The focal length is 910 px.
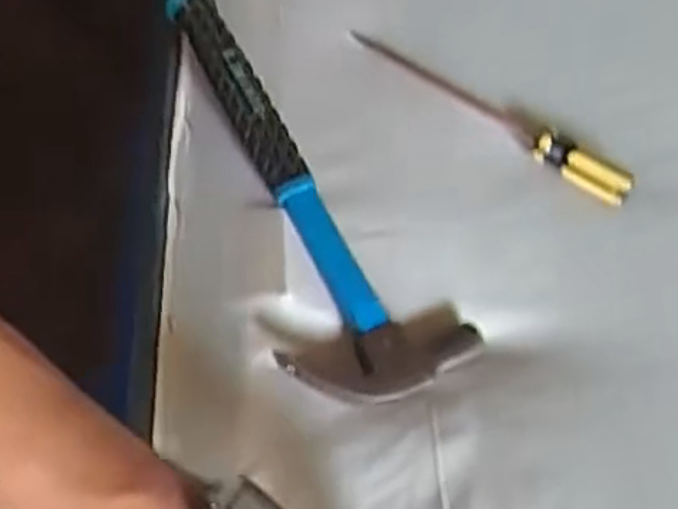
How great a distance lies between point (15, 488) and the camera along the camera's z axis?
0.328 meters

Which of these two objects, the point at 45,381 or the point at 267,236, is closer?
the point at 45,381

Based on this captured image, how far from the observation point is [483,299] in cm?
50.4

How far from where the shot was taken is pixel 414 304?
50.4 centimetres

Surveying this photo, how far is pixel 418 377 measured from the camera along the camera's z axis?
1.524 feet

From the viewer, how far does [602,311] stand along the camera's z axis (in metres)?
0.504

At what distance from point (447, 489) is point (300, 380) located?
9.3 cm

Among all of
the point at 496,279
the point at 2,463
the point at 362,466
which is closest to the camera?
the point at 2,463

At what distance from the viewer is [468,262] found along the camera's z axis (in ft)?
1.675

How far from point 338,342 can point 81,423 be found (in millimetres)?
169

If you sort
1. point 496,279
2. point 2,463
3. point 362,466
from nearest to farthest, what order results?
point 2,463, point 362,466, point 496,279

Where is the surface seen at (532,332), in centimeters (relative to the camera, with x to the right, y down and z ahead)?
(10.6, 4.3, 49.8)

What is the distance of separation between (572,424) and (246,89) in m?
0.256

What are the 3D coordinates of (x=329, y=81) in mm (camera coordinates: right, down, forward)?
(-6, -105, 551)

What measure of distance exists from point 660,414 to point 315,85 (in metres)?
0.271

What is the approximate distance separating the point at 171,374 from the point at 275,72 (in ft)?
0.629

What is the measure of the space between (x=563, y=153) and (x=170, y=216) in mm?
230

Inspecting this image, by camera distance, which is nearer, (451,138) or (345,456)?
(345,456)

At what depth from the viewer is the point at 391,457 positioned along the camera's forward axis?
1.518ft

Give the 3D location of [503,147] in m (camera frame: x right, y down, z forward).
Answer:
(0.097, -0.063, 0.537)

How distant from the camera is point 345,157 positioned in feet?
1.736

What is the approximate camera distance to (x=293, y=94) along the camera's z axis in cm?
54.4
